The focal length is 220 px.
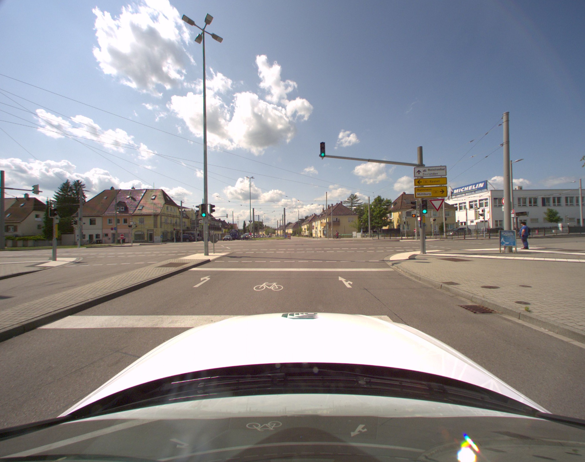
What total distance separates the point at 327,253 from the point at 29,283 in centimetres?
1278

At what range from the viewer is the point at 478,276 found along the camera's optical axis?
6370mm

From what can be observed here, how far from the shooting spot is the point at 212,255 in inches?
533

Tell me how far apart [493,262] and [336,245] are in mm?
11951

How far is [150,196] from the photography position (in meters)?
51.9

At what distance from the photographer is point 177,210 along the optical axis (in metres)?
56.9

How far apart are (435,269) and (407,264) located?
1157 millimetres

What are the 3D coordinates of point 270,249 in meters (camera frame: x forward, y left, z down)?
(17.26, 2.07, 1.52)

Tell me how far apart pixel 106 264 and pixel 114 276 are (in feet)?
16.6

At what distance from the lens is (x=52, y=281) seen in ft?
23.8

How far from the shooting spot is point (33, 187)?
2041 cm

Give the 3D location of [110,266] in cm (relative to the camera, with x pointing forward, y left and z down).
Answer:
(1005, 856, 169)

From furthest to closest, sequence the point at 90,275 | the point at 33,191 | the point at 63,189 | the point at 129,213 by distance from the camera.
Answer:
the point at 63,189, the point at 129,213, the point at 33,191, the point at 90,275

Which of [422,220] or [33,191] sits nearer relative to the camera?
[33,191]

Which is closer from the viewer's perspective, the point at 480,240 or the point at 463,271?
the point at 463,271

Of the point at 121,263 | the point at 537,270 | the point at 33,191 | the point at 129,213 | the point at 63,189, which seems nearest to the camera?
the point at 537,270

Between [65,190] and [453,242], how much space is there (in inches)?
4582

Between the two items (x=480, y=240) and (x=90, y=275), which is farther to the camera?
(x=480, y=240)

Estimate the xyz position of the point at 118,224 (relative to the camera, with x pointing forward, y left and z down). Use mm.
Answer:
(48096, 39128, -1069)

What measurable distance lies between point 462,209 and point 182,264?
231 ft

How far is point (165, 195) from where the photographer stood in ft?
175

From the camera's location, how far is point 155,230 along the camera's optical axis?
48.1m

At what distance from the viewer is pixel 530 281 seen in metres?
5.66
